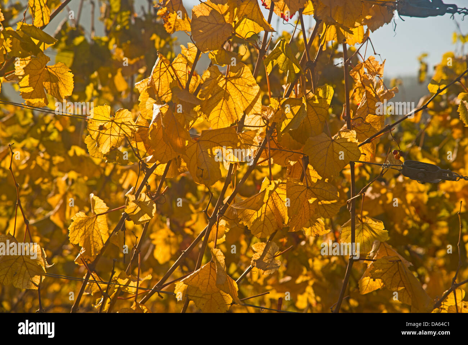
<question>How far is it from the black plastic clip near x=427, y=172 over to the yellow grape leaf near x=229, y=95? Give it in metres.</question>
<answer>approx. 0.360 m</answer>
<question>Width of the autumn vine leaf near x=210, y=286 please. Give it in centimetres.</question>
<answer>approx. 10.0 cm</answer>
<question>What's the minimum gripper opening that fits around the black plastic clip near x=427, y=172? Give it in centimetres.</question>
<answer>approx. 3.4 cm</answer>
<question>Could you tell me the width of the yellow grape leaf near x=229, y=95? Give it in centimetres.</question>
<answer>approx. 9.4 cm</answer>
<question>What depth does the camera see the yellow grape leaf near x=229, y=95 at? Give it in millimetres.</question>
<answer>approx. 744 mm</answer>
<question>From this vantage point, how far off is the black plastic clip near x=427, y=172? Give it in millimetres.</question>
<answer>approx. 814 mm</answer>
